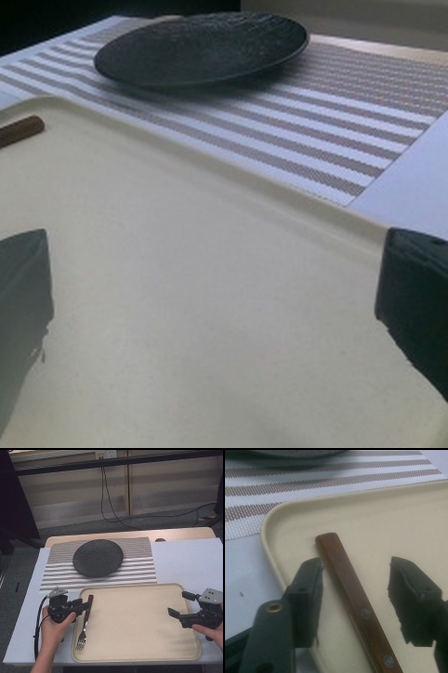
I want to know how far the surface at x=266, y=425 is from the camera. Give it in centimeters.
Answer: 14.5 centimeters
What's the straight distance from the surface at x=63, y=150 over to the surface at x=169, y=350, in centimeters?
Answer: 19.7 centimeters
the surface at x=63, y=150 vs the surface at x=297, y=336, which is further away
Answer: the surface at x=63, y=150
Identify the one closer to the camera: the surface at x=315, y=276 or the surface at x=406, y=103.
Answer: the surface at x=315, y=276
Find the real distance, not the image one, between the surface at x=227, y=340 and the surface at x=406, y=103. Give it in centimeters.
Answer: 24.6 centimeters
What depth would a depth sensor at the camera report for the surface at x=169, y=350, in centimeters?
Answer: 16.9 centimeters
